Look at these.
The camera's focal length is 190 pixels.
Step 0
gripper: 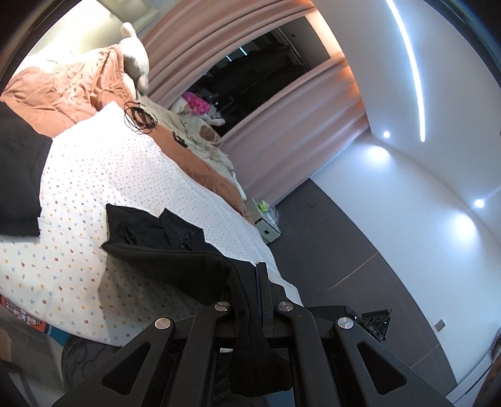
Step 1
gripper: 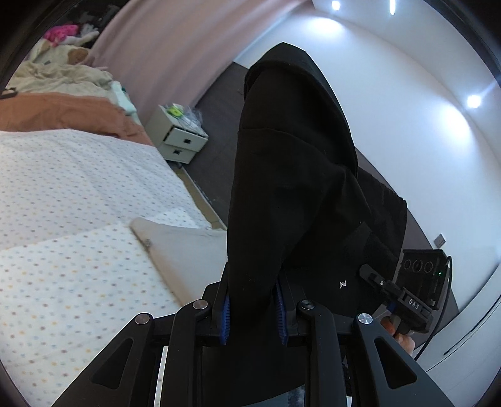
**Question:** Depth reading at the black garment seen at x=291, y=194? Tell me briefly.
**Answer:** 9 centimeters.

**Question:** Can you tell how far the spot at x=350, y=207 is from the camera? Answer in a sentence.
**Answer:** The depth is 12 centimeters.

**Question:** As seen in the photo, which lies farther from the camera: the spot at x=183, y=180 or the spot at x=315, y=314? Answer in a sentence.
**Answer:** It would be the spot at x=183, y=180.

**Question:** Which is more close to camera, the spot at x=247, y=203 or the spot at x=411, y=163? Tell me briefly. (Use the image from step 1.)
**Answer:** Looks like the spot at x=247, y=203.

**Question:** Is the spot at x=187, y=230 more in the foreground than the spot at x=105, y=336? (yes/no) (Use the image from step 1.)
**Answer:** no

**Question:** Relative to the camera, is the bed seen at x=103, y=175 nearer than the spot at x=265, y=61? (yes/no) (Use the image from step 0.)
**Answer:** yes

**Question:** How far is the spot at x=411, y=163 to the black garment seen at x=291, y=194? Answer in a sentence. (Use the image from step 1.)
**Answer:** My estimate is 155 centimeters.

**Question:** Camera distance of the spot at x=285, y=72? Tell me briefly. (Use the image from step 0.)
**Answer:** About 193 centimeters.

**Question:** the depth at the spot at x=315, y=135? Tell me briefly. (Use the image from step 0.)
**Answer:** Maybe 210 centimeters.

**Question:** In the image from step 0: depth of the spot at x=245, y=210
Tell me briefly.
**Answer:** About 149 centimeters from the camera.

